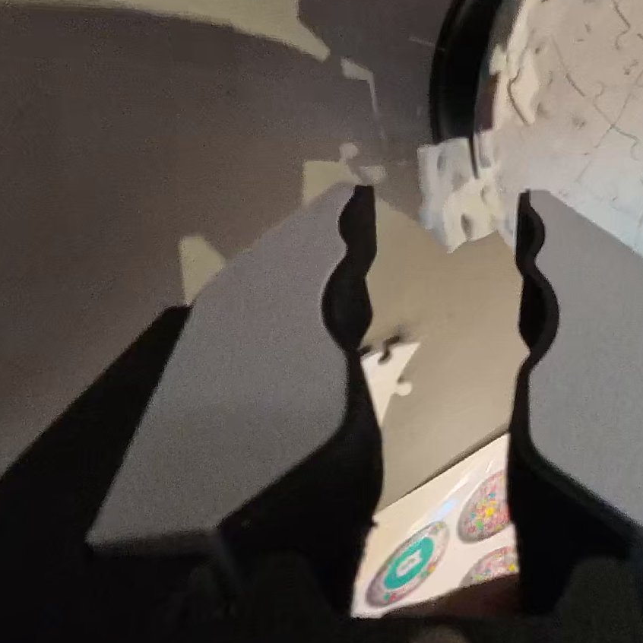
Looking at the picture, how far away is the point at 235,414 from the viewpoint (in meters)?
0.081

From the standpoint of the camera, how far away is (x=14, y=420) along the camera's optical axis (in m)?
0.160

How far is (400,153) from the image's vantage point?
0.173m

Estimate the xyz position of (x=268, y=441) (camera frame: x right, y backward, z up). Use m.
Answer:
(-0.005, -0.077, -0.013)

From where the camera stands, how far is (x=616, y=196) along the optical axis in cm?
19.3

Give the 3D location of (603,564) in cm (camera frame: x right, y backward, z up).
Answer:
(2.8, -5.9, -2.3)

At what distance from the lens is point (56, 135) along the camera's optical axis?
0.431 ft

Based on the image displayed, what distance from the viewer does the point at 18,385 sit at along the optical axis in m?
0.156

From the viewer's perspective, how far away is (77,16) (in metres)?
0.122

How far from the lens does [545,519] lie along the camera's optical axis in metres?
0.071

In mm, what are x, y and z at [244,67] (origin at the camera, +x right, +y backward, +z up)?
(-16, -140, 59)

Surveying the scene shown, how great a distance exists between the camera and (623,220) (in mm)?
193
